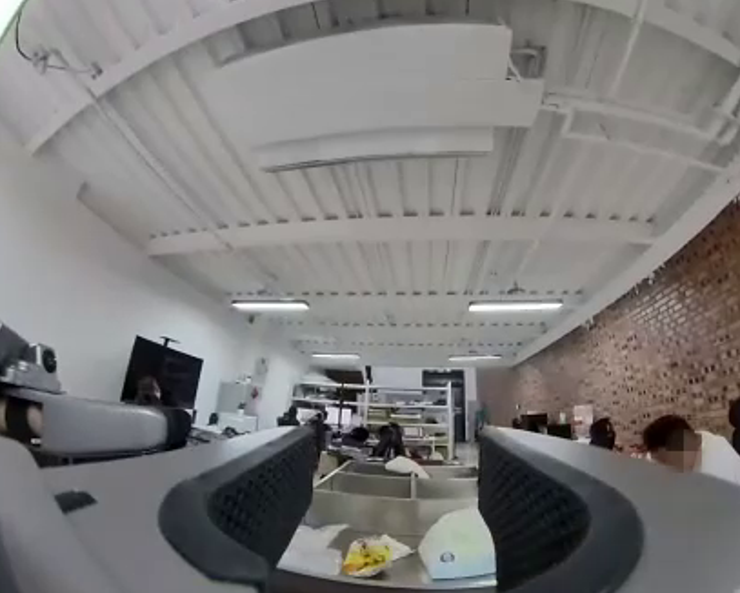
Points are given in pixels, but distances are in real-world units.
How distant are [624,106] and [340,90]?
1.57 metres

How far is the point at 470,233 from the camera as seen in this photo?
2.32 m

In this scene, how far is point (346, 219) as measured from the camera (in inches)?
97.08

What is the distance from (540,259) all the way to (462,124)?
2.30 metres

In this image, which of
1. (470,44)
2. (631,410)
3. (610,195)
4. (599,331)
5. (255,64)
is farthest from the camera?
(599,331)

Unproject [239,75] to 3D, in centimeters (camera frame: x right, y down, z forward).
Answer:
(-68.3, -108.6, 107.8)

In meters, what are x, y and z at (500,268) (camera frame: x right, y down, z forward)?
(1.613, -0.342, 3.128)

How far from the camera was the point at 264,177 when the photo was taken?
209.2cm

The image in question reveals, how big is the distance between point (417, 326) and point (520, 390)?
100.32 inches

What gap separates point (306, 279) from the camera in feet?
11.81

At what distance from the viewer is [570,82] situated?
111.9 cm

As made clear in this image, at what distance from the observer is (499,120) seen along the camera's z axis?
1148mm

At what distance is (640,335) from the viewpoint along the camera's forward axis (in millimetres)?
2255

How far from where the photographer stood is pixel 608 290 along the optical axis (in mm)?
2825

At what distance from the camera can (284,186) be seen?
85.30 inches

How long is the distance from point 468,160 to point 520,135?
1.374 feet

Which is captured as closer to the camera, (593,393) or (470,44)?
(470,44)

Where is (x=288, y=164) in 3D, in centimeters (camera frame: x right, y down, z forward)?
(-52.5, -81.7, 158.8)

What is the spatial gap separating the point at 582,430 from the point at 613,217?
3028 millimetres

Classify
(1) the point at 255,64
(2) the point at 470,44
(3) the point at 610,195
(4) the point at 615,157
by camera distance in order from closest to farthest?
(2) the point at 470,44
(1) the point at 255,64
(4) the point at 615,157
(3) the point at 610,195

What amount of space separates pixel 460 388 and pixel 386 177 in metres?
3.56

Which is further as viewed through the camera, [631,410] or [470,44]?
[631,410]
